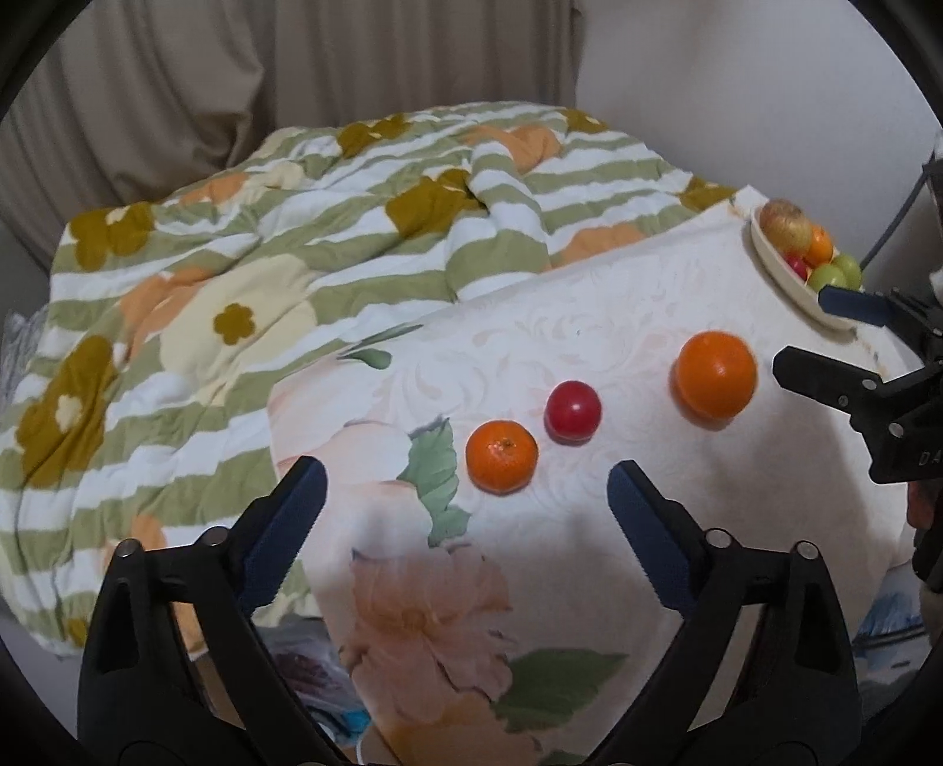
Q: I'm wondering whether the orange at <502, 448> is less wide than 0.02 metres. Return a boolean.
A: false
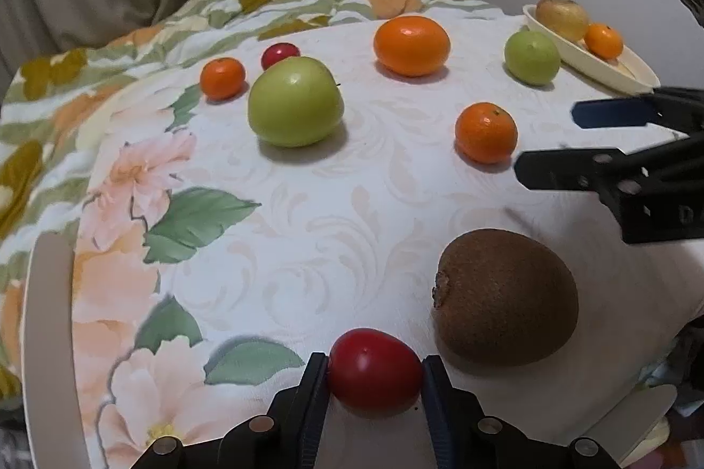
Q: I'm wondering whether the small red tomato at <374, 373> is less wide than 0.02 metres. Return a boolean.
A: false
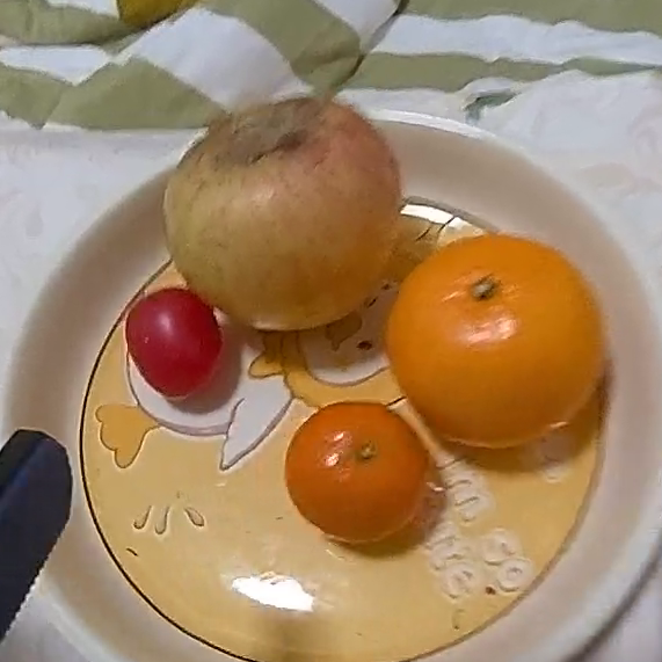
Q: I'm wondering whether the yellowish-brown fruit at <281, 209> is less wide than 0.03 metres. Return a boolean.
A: false
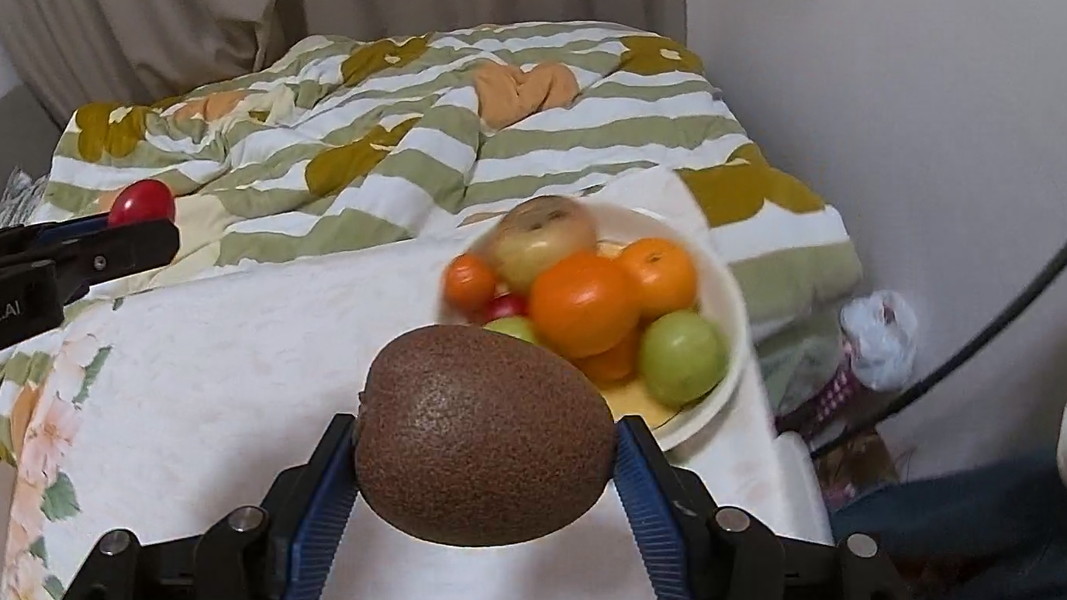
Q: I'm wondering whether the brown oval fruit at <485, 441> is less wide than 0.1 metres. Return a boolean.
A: true
